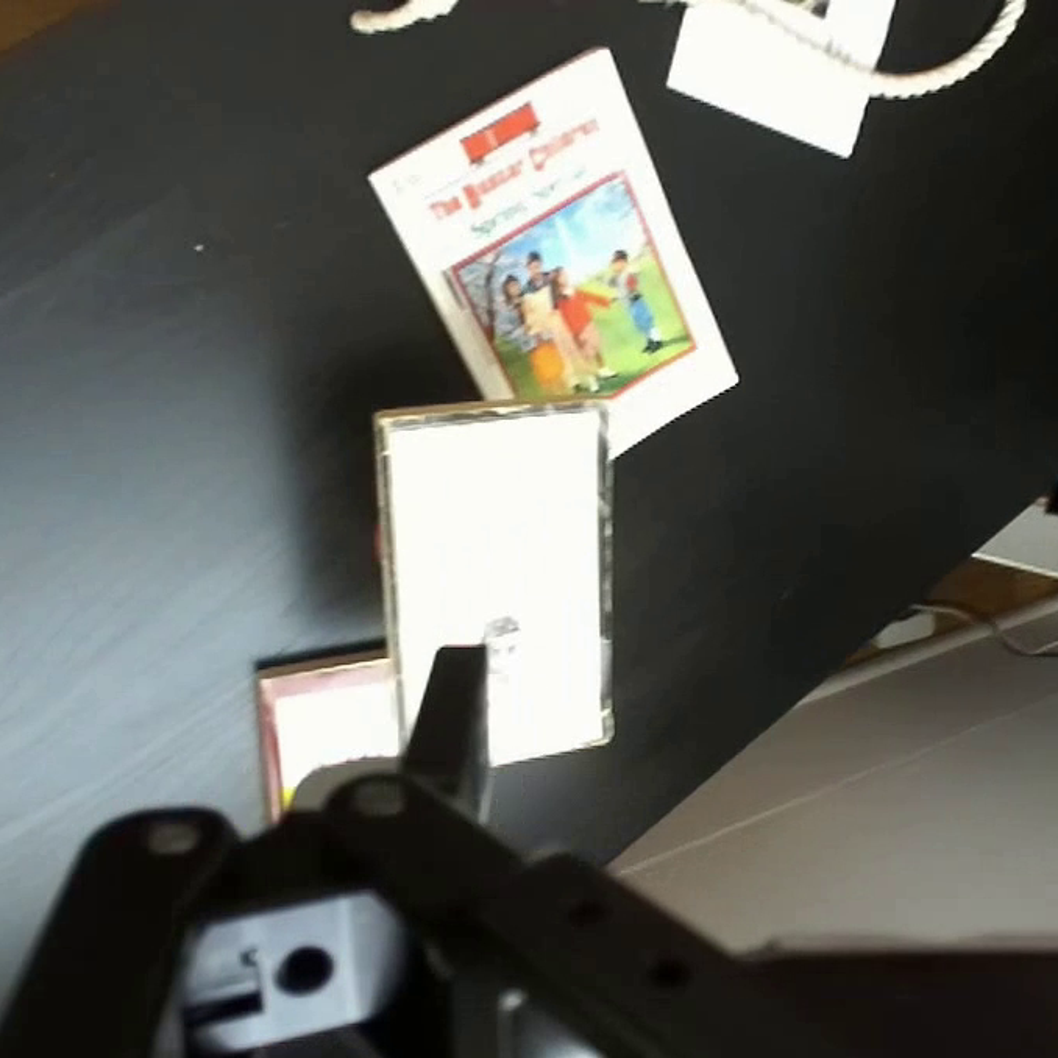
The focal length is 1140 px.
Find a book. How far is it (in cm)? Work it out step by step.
Pixel: (526, 205)
Endpoints: (484, 107), (653, 431)
Size in pixels = √((653 - 484)² + (431 - 107)²) = 365 px
True size ≈ 19.1 cm
Distance from the camera = focal length · true size / size in pixels = 1140 · 19.1 / 365 = 59.7 cm
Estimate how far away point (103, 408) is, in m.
0.521
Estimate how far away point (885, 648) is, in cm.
150.3
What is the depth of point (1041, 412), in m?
0.796
